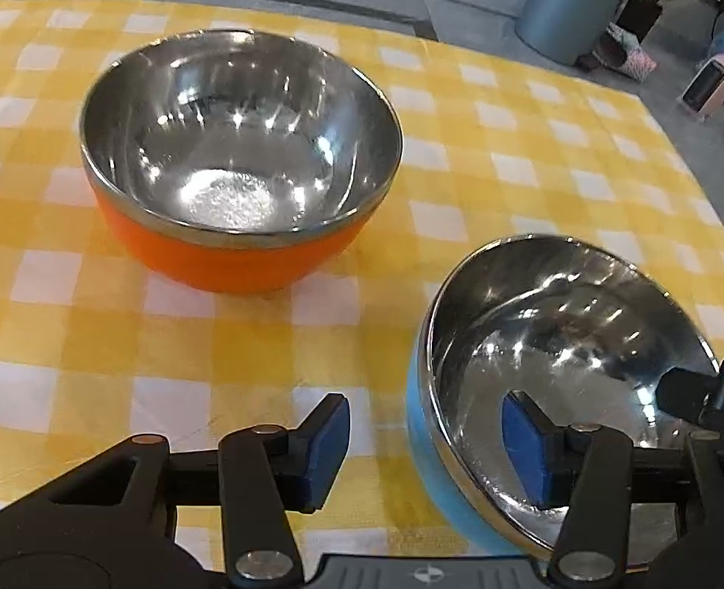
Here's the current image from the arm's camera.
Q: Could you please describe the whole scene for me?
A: Two bowls with shiny metal interiors, one orange outside and one light blue, sit on a yellow and white checked tablecloth. A black gripper with blue pads on its fingers reaches in from the bottom, with one finger over the blue bowl. A grey floor and a few background items are visible beyond the table.
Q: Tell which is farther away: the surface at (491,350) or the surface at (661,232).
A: surface at (661,232)
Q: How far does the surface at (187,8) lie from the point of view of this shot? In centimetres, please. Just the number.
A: 37.1
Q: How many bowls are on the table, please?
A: Two bowls
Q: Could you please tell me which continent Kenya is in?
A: Kenya is in Africa.
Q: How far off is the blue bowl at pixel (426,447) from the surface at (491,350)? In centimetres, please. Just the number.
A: 5.4
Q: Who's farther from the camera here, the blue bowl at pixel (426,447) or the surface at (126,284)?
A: surface at (126,284)
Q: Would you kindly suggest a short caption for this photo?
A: Gripper reaching for tableware on checked cloth
